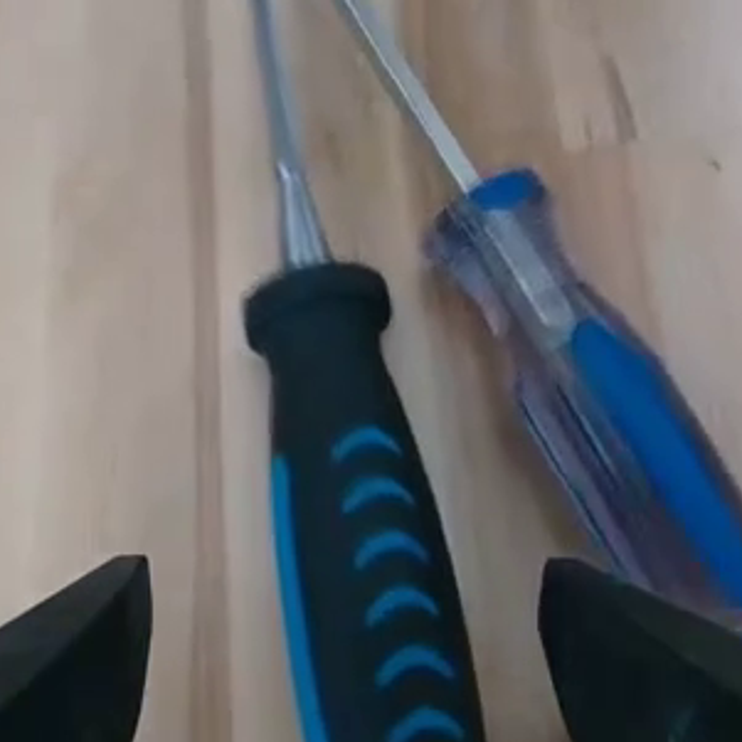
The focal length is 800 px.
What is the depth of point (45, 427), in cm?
18.9
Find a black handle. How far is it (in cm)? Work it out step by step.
Location: (373, 607)
Edge pixels: (284, 596), (449, 566)
Span in the image = sqrt((449 - 284)**2 + (596 - 566)**2) = 168 px
Physical span ~ 3.0 cm
Depth = focal length * physical span / span in the image = 800 * 3.0 / 168 = 14.3 cm
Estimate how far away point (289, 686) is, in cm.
16.7
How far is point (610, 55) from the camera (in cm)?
20.2
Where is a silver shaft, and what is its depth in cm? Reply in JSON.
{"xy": [279, 107], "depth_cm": 20.8}
